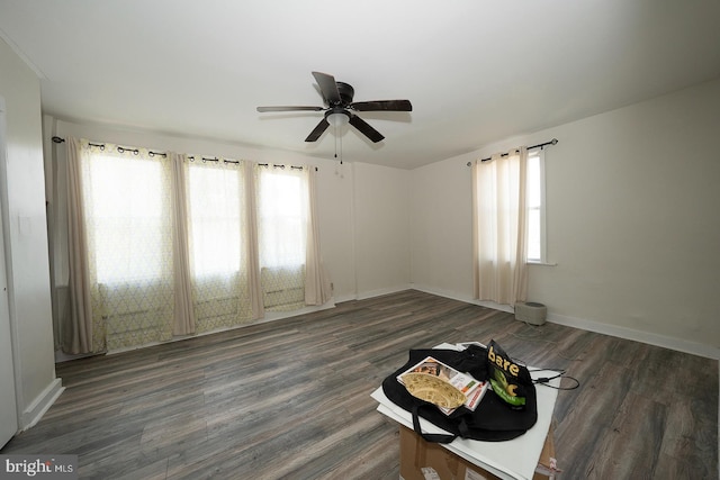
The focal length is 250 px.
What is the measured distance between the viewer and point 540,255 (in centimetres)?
344

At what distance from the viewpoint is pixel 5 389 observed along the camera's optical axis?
4.97ft

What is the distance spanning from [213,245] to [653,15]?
4.44m

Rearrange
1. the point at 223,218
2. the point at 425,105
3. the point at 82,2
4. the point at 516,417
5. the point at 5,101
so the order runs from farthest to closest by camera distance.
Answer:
the point at 223,218 > the point at 425,105 > the point at 5,101 > the point at 82,2 > the point at 516,417

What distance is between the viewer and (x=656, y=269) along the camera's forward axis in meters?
2.62

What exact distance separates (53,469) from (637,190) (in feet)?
17.1

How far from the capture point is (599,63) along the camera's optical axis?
1.94 meters

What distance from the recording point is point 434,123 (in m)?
2.96

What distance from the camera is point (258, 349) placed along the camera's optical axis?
286 centimetres

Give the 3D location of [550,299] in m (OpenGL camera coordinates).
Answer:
(2.61, -0.82, -3.38)

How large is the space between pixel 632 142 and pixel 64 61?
5.20 meters

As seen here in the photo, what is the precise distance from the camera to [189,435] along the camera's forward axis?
162 centimetres

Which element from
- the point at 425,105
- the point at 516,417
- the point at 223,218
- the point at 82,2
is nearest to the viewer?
the point at 516,417

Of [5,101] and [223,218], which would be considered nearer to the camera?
[5,101]

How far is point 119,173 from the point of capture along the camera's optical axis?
280 centimetres

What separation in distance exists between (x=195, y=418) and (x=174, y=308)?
176cm

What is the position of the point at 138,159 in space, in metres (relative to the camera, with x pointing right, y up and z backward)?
(-2.59, 0.95, -2.89)

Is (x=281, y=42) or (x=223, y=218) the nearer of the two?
(x=281, y=42)

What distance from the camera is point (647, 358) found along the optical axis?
2389 millimetres

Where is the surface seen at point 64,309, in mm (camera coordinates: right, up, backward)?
(-3144, -743, -2623)

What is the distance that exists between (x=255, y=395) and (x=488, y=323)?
117 inches

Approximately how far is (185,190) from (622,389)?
4.80m

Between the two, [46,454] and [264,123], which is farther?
[264,123]
